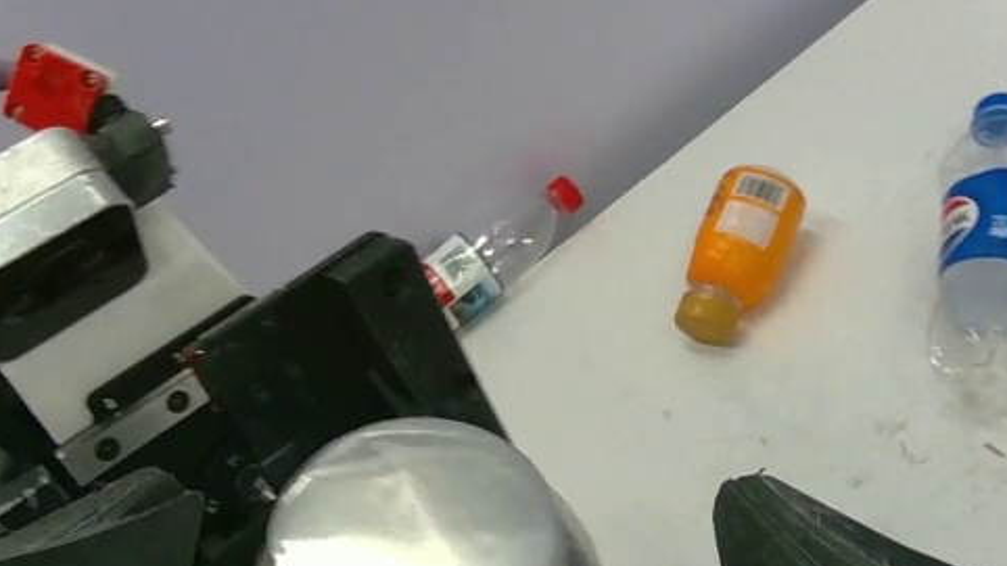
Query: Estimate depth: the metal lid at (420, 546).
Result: roughly 15.8 centimetres
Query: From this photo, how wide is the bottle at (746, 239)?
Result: roughly 5.9 centimetres
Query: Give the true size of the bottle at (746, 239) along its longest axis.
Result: roughly 12.2 centimetres
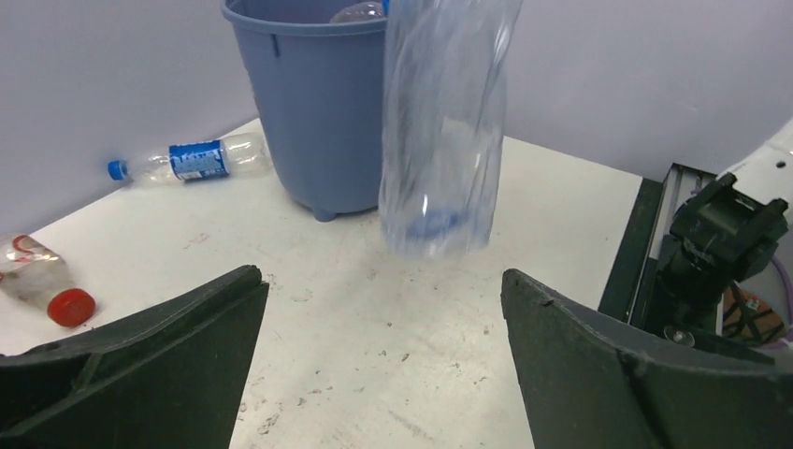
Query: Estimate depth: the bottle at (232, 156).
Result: roughly 65.0 centimetres
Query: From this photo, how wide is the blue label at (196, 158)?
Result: roughly 7.4 centimetres
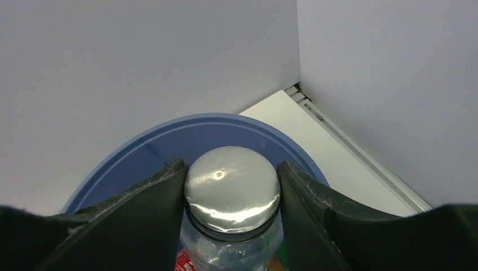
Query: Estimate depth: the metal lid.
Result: roughly 12.4 centimetres
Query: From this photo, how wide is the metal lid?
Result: roughly 4.7 centimetres
